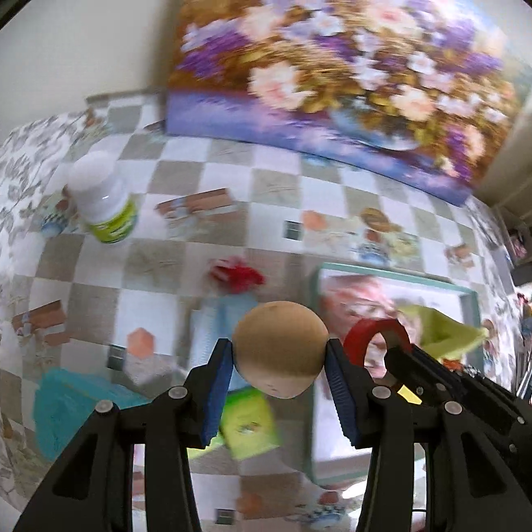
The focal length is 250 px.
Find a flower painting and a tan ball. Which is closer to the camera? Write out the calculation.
Flower painting: pixel (415, 93), depth ~ 25.1 cm
Tan ball: pixel (280, 339), depth ~ 11.4 cm
Compare the depths: 11.4 < 25.1
Closer: tan ball
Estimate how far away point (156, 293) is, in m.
0.237
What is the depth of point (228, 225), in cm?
28.1
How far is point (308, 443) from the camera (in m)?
0.203
